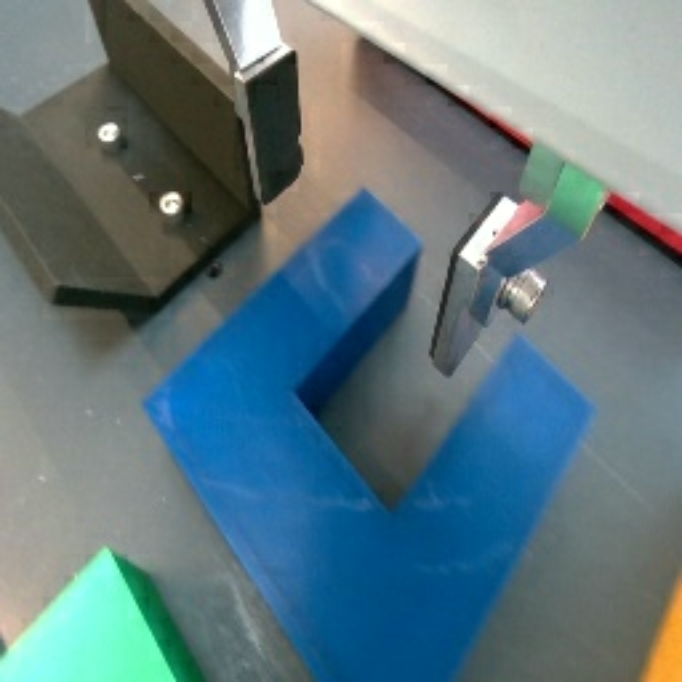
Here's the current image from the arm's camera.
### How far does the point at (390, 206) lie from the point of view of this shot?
20.0 cm.

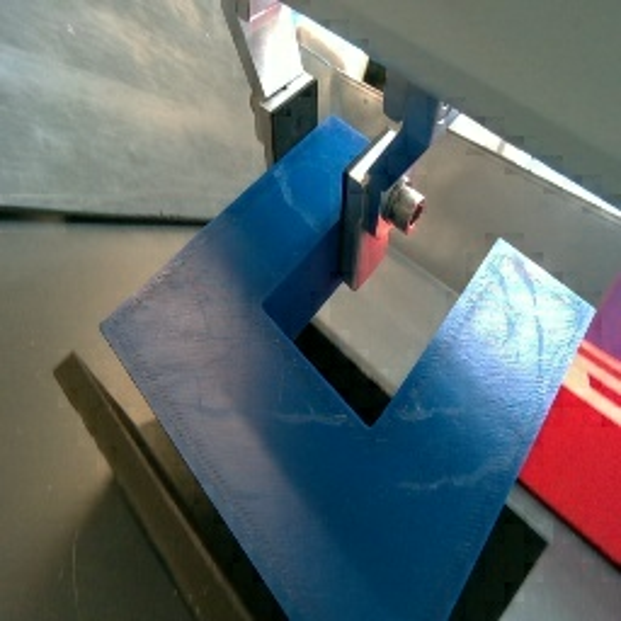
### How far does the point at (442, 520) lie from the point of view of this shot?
8.2 cm.

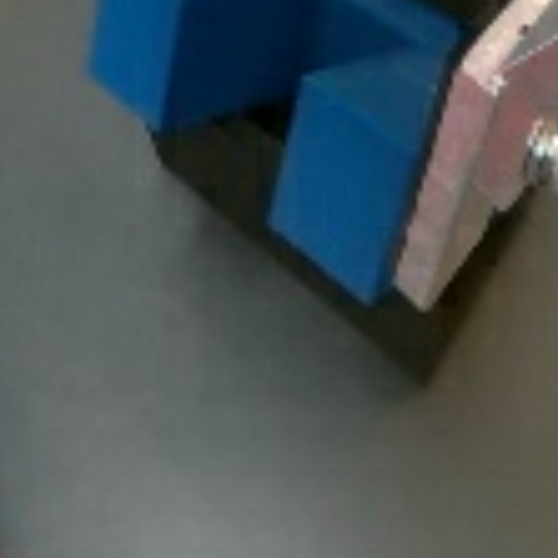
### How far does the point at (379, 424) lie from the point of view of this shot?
24.9 cm.

